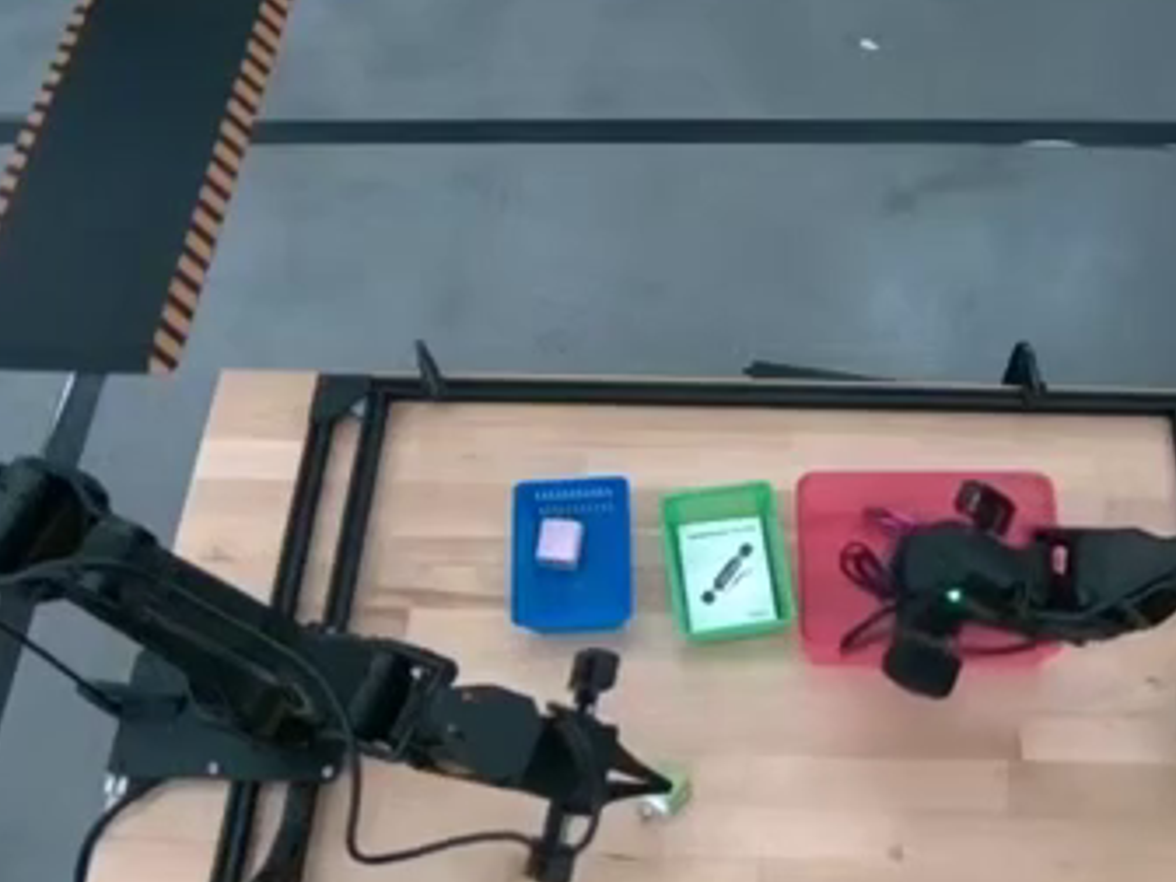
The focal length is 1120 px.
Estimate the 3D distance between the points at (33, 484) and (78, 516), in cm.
3.7
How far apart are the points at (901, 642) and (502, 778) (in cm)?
34.8
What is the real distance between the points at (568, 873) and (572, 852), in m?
0.01
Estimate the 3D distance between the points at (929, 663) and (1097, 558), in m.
0.19
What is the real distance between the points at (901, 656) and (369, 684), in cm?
42.5
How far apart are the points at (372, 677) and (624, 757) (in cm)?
20.3
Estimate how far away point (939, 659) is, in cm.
95.1
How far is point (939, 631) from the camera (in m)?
0.95
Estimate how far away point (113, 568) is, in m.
0.69
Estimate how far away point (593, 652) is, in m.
0.86
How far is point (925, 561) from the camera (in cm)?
84.2
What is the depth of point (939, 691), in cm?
95.5
